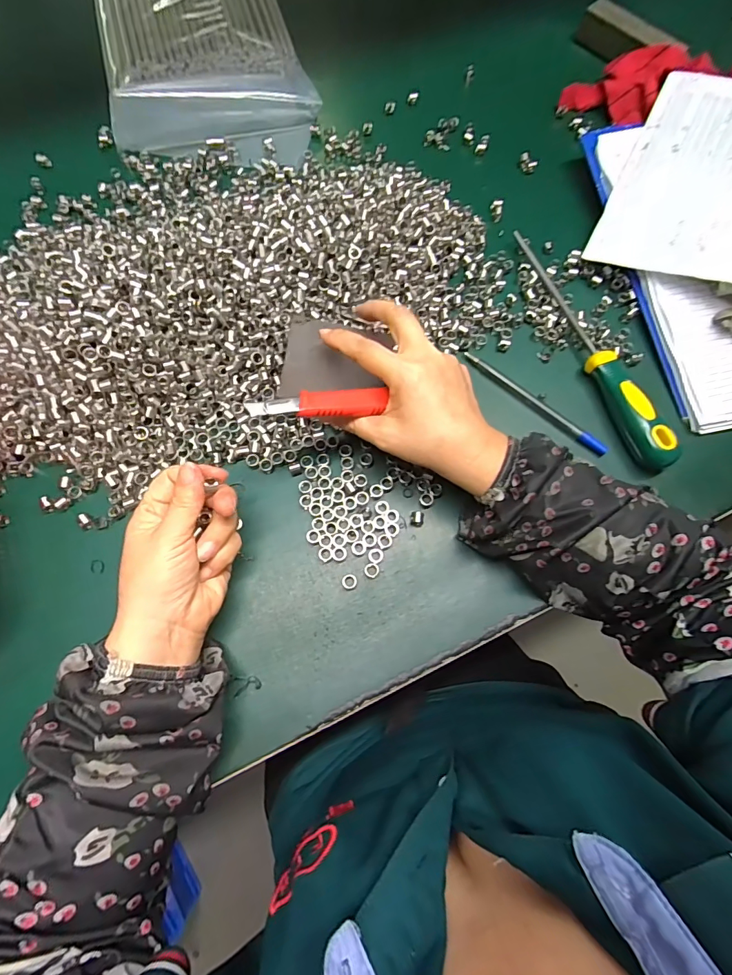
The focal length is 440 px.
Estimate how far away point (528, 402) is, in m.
0.362
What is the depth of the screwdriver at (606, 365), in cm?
37.0
